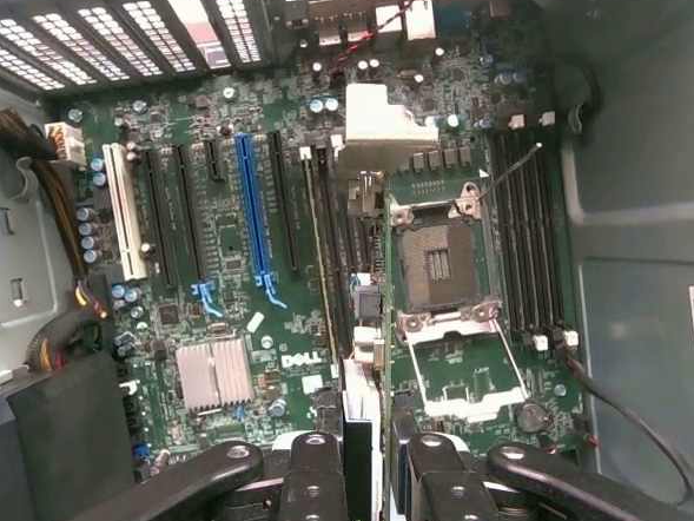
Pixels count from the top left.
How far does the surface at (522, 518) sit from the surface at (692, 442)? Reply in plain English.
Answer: The segment joining the surface at (692, 442) and the surface at (522, 518) has a length of 7.6 inches.
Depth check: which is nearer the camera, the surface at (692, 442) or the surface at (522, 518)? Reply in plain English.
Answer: Comparing the surface at (692, 442) and the surface at (522, 518), the smaller distance from the camera belongs to the surface at (522, 518).
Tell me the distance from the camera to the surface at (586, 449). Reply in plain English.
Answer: From the lens, the surface at (586, 449) is about 12.8 inches away.
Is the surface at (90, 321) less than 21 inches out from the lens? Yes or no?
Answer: yes
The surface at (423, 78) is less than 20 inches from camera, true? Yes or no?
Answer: yes
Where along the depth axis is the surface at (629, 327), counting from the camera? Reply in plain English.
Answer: The range from the camera to the surface at (629, 327) is 10.6 inches.
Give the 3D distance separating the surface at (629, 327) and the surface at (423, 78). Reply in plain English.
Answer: The distance from the surface at (629, 327) to the surface at (423, 78) is 7.8 inches.
